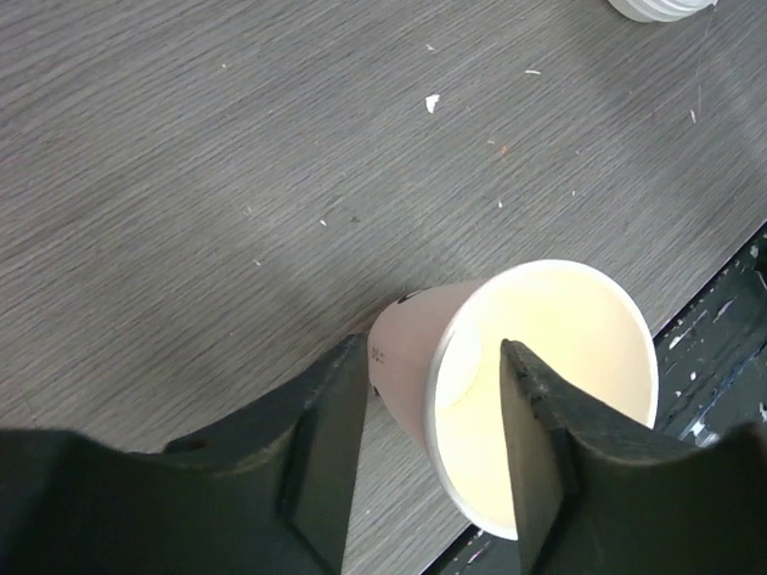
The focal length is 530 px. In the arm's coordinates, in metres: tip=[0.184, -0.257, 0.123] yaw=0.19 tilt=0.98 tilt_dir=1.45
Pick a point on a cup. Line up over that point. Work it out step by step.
Cup: at (550, 304)
Spot straight below the gripper: (432, 349)
Gap right in the picture ≈ 0.061 m
Gap up in the picture ≈ 0.013 m
Picture right, in the arm's axes = (cos(yaw), sin(yaw)) = (cos(0.19), sin(0.19)) = (0.982, 0.189)
Picture up, in the arm's axes = (-sin(yaw), cos(yaw)) = (-0.189, 0.982)
Move = gap right × picture right + gap up × picture up = 0.061 × (0.982, 0.189) + 0.013 × (-0.189, 0.982) = (0.057, 0.024) m
Target = tip + move = (0.184, -0.257) + (0.057, 0.024) = (0.241, -0.233) m
Length of the move = √(0.057² + 0.024²) = 0.062 m
Lined up already (within 0.02 m)? 0.062 ≥ 0.02, so no
